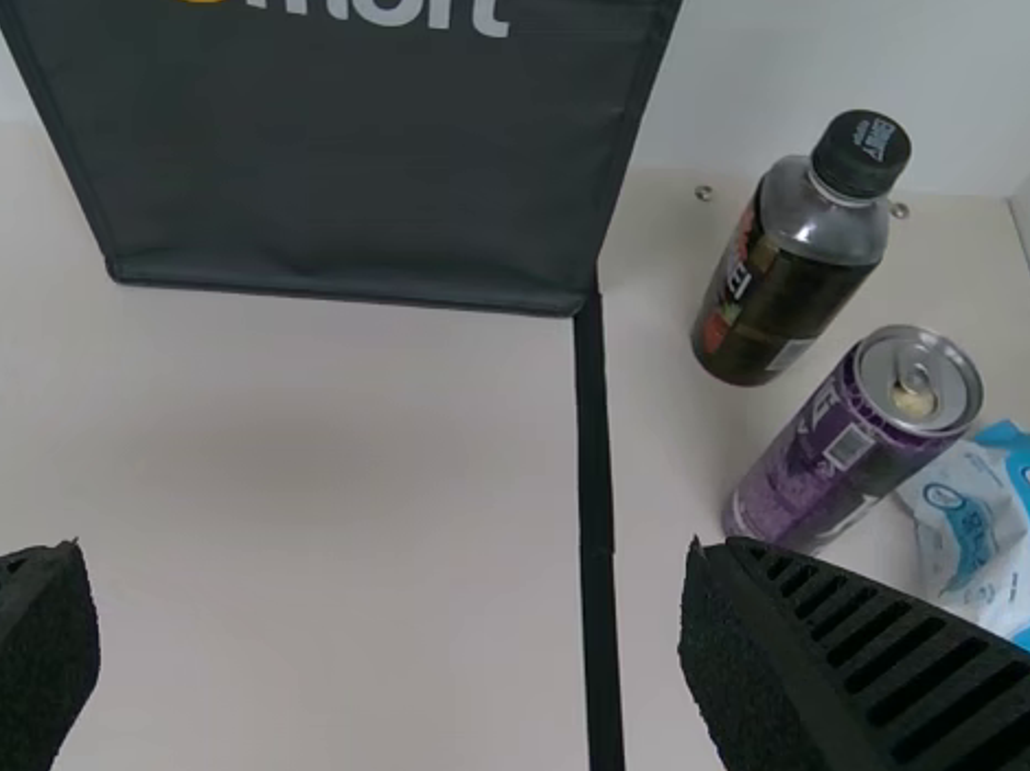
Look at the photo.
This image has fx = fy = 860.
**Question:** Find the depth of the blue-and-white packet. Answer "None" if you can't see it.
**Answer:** ~42.6 cm

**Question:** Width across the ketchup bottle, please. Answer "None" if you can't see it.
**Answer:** None

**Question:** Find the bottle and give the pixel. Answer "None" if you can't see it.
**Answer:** (803, 270)

